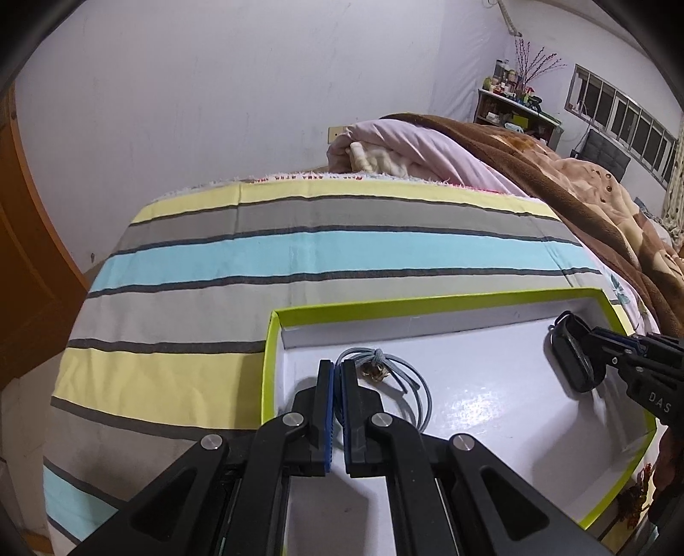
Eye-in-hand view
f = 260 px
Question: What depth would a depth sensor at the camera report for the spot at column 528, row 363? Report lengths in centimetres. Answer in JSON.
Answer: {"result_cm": 14.1}

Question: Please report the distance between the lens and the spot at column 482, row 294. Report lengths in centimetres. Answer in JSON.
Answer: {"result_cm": 13.5}

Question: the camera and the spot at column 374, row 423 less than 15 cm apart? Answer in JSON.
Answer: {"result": true}

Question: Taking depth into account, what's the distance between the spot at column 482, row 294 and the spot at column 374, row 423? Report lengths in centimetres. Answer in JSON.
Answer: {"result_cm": 10.5}

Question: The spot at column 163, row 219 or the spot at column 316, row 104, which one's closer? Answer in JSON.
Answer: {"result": "spot at column 163, row 219"}

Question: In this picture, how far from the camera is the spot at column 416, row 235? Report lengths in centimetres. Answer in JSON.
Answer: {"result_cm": 21.8}

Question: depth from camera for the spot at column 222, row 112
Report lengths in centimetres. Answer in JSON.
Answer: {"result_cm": 75.6}

